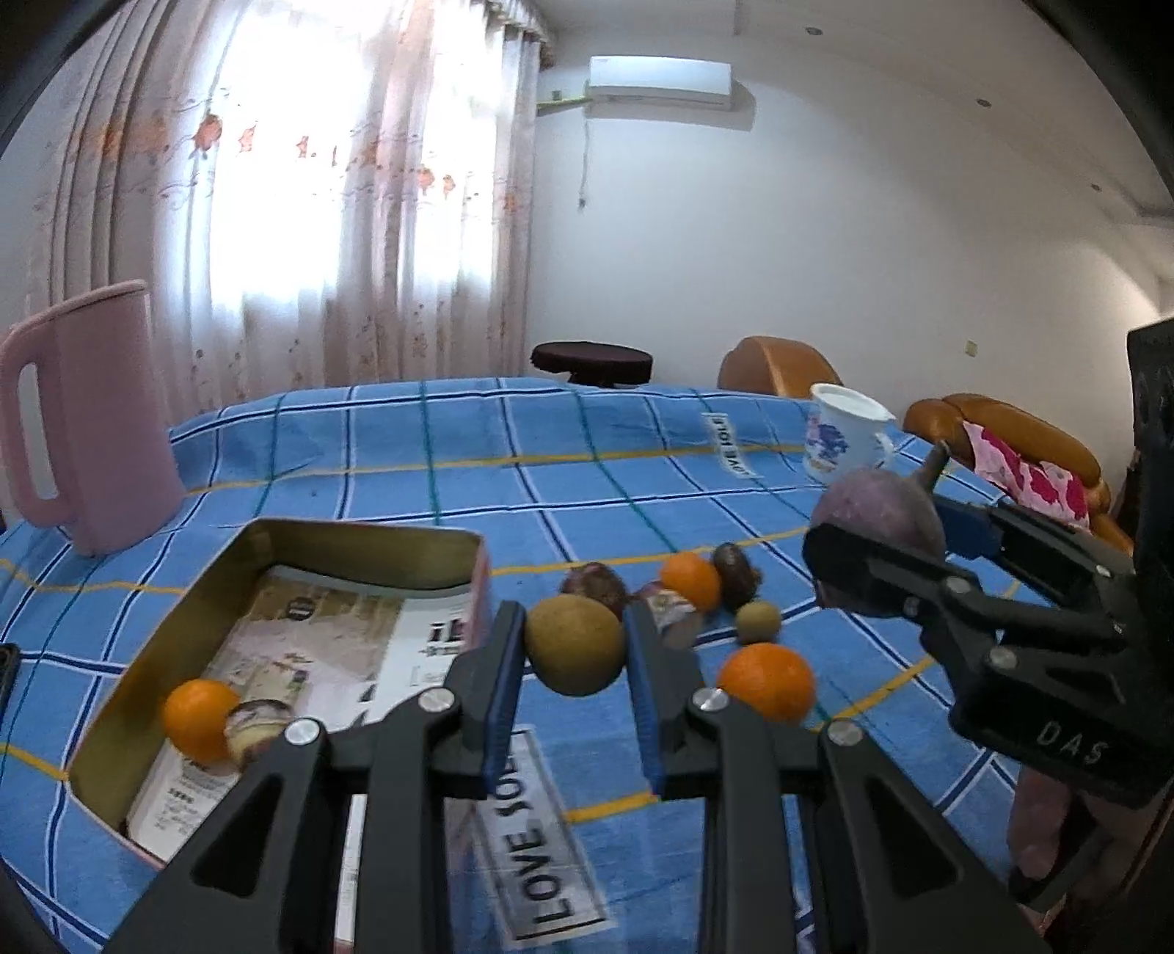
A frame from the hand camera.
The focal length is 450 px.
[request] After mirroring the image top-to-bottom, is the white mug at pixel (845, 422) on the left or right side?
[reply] Right
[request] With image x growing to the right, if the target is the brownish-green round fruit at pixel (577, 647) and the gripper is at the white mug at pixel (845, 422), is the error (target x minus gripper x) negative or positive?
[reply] Negative
